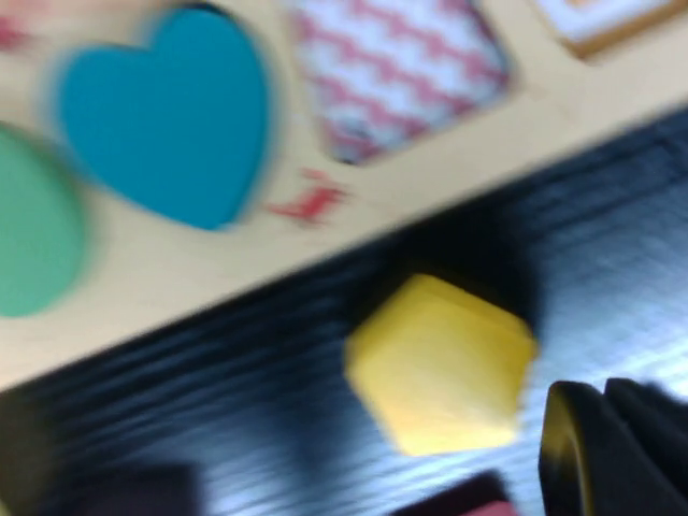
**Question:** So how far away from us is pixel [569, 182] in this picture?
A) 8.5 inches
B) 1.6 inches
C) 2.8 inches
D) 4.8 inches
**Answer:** D)

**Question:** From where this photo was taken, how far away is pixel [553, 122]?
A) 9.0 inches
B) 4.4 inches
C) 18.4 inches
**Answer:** B)

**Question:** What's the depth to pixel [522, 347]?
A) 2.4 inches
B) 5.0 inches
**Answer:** B)

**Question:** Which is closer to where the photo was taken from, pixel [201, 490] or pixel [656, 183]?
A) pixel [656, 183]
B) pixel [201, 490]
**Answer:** A)

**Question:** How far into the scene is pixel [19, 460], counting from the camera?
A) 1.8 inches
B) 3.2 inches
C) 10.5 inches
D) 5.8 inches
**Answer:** D)

